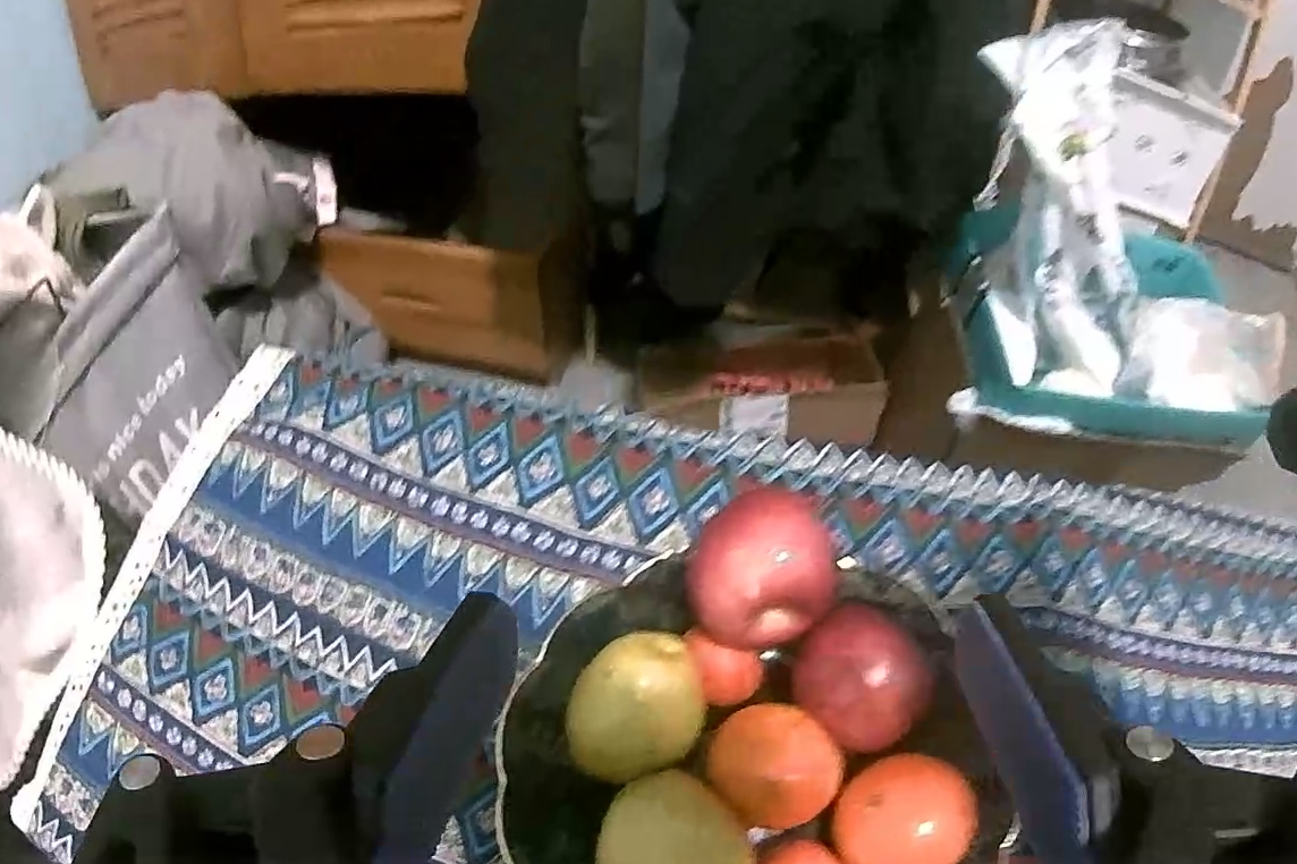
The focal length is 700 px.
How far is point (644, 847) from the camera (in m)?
0.24
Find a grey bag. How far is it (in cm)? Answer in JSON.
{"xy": [147, 363], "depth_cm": 37.6}
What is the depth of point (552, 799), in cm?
30.0
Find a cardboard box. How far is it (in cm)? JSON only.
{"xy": [822, 389], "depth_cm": 77.5}
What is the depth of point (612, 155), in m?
0.57
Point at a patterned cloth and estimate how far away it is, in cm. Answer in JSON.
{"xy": [337, 517], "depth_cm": 37.6}
